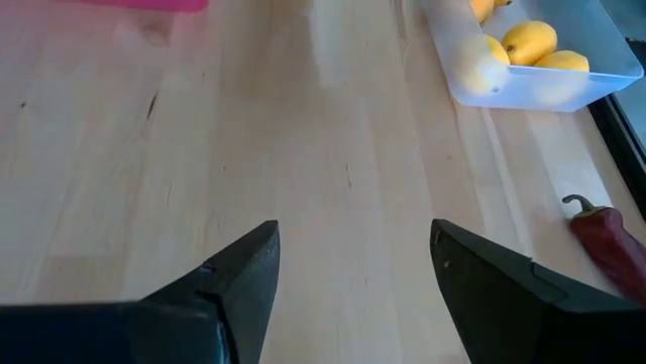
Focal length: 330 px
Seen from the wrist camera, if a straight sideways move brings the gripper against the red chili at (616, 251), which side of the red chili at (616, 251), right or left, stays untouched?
Right
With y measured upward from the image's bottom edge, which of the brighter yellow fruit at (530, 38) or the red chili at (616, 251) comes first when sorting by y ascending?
The red chili
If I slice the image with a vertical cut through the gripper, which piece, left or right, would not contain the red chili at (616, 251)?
Left
